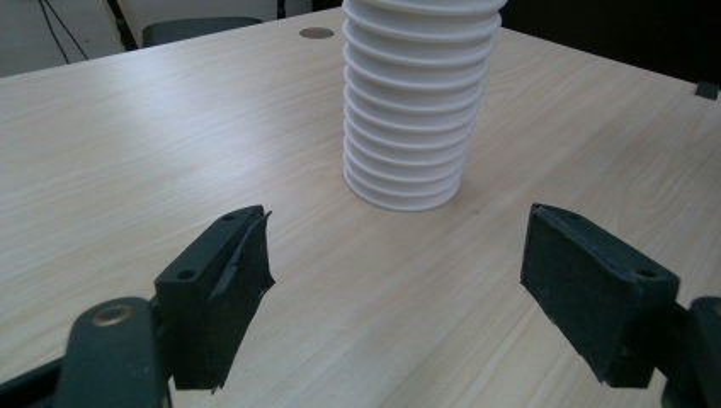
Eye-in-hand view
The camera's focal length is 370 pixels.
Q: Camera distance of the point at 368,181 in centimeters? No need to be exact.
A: ~25 cm
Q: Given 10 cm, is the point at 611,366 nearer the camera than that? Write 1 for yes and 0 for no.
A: 1
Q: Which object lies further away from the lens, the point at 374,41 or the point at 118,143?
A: The point at 118,143
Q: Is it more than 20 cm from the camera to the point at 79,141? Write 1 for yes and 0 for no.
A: 1
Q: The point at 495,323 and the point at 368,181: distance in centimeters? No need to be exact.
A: ~12 cm
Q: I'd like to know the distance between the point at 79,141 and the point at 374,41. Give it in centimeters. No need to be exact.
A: ~27 cm
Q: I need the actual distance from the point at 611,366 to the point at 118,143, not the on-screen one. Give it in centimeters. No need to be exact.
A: ~35 cm
